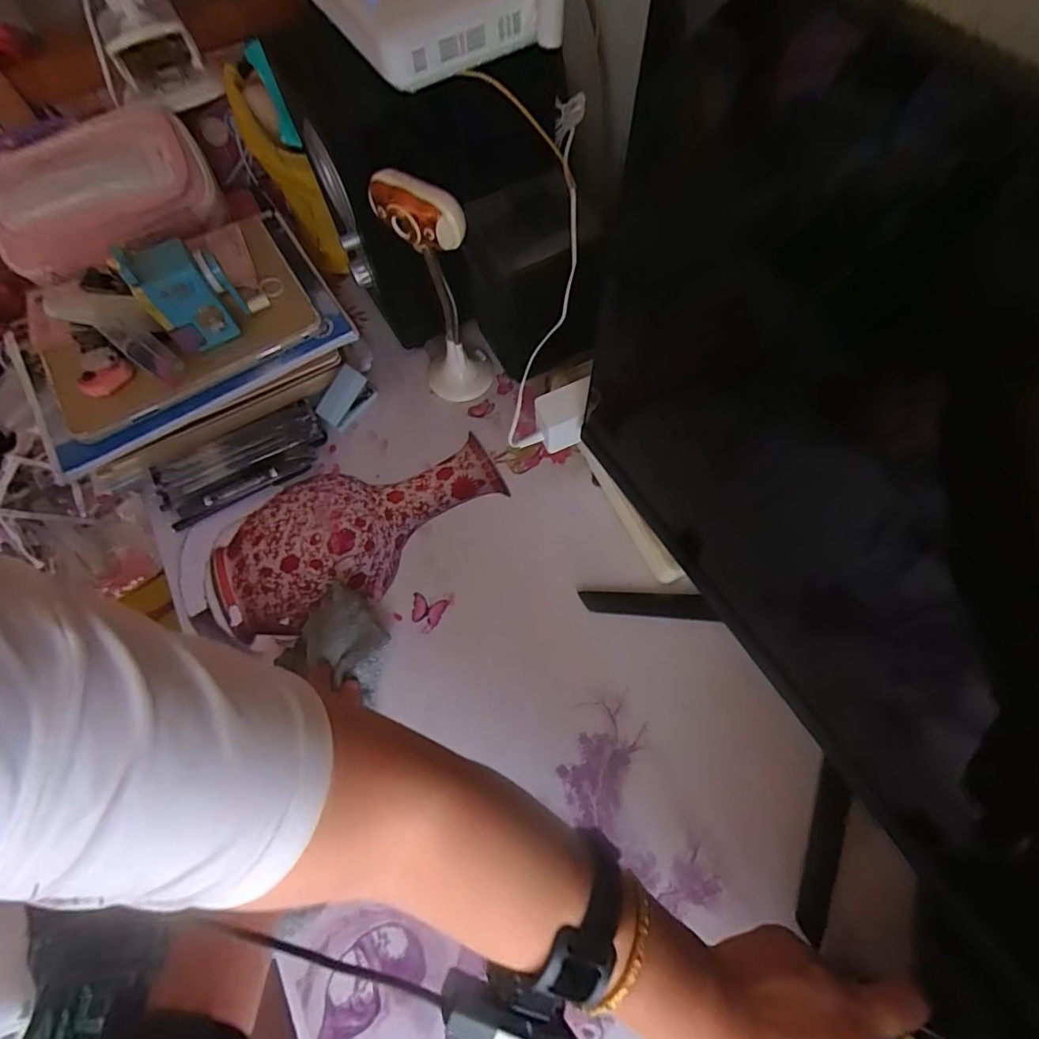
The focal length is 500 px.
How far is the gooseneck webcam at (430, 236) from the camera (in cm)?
44.8
